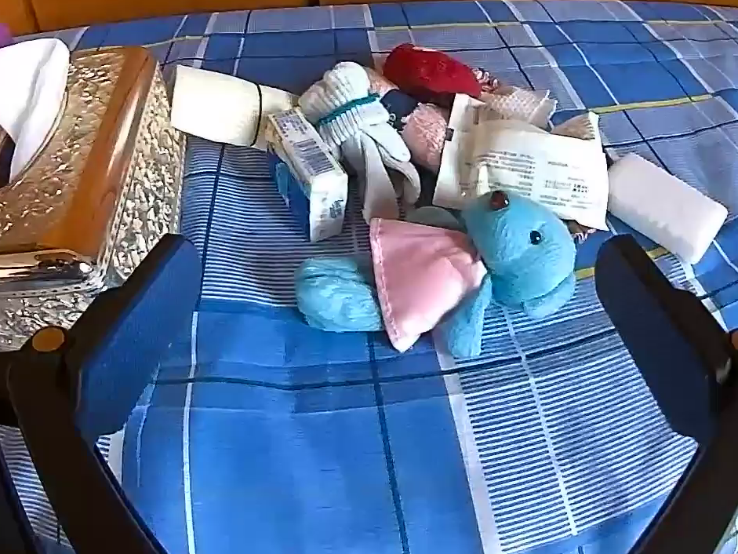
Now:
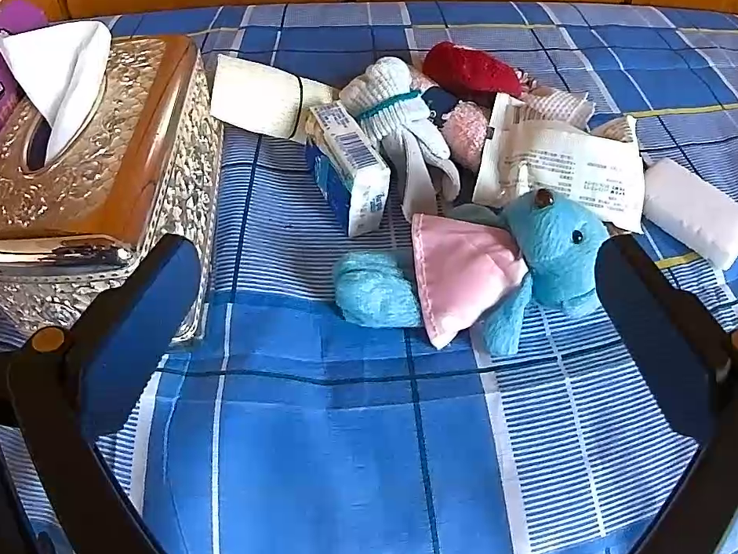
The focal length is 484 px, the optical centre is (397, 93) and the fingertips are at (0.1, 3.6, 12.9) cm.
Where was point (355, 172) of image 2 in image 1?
[313, 179]
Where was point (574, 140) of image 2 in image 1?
[534, 139]
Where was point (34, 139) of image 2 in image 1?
[0, 156]
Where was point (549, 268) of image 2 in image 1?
[508, 269]
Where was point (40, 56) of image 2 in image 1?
[2, 75]
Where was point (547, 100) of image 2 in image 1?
[507, 99]
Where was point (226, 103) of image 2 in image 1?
[186, 114]
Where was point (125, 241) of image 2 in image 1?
[85, 254]
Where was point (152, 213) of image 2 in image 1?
[112, 227]
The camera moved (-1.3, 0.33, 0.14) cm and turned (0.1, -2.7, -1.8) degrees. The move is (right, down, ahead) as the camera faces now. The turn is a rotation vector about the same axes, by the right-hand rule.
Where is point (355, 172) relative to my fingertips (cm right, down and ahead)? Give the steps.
Match in image 1: (313, 179)
Lens distortion: too large to triangulate
Estimated depth ≈ 26.4 cm
Right of the camera = (x - centre x) · depth / focal length = (355 - 397) · 26.4 / 484 = -2.3 cm
Down from the camera = (y - centre y) · depth / focal length = (172 - 93) · 26.4 / 484 = 4.3 cm
Offset = (right, down, depth) - fingertips = (-2.3, 4.3, 26.4) - (0.1, 3.6, 12.9) = (-2.4, 0.7, 13.5) cm
Would closing now pinch that exact spot? no
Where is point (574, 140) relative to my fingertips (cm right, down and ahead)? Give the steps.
Match in image 1: (534, 139)
Lens distortion: too large to triangulate
Estimated depth ≈ 29.5 cm
Right of the camera ≈ 11.4 cm
Down from the camera ≈ 3.0 cm
Offset = (right, down, depth) - fingertips = (11.4, 3.0, 29.5) - (0.1, 3.6, 12.9) = (11.3, -0.6, 16.6) cm
Would closing now pinch that exact spot? no
